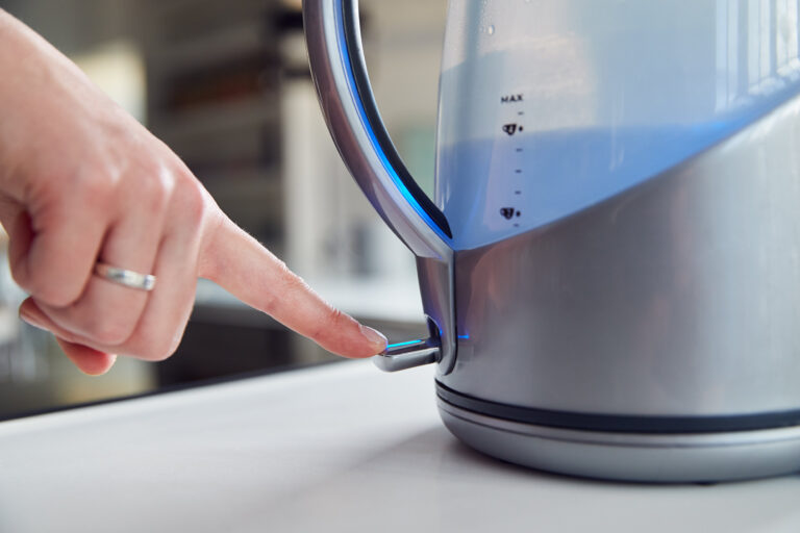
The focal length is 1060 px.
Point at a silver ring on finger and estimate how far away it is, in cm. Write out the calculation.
Position in the image: (125, 277)
Endpoints: (95, 268), (154, 285)
Size in pixels = √((154 - 95)² + (285 - 268)²) = 61 px
Actual size ≈ 1.9 cm
Depth = focal length · actual size / size in pixels = 1060 · 1.9 / 61 = 33.0 cm
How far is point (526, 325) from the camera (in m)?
0.356
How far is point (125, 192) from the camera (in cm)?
32.1
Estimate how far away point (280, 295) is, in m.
0.377
